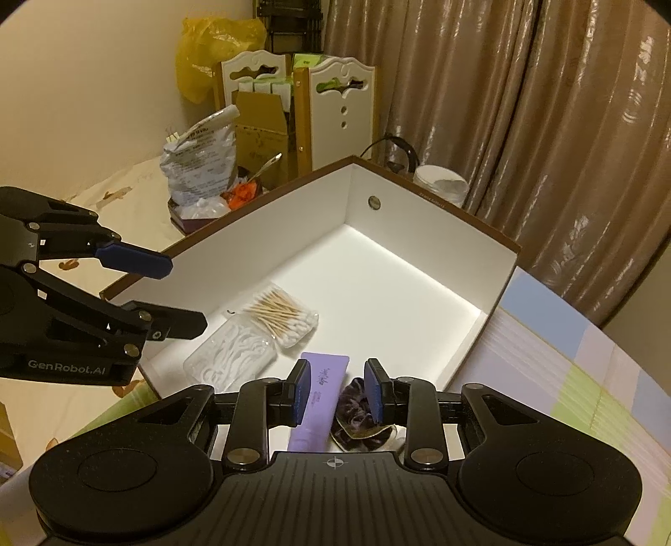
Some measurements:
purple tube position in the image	[323, 391]
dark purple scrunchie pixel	[357, 412]
